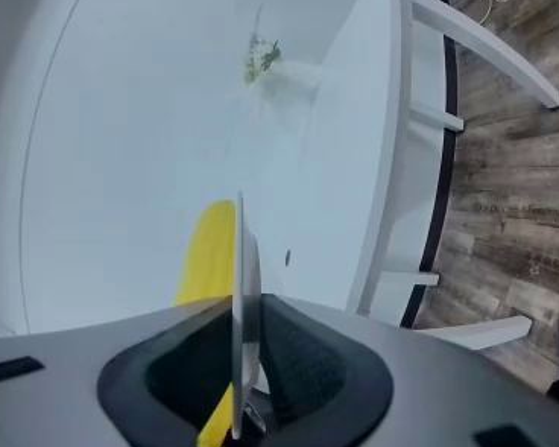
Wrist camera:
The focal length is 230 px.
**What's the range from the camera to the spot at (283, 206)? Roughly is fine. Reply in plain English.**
Somewhere near 77 centimetres.

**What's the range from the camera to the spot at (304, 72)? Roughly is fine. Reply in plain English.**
Somewhere near 73 centimetres.

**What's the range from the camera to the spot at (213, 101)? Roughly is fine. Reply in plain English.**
Somewhere near 70 centimetres.

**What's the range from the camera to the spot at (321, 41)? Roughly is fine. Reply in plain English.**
Somewhere near 72 centimetres.

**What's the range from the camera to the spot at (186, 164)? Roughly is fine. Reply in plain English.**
Somewhere near 72 centimetres.

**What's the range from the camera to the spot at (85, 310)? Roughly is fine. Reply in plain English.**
Somewhere near 78 centimetres.

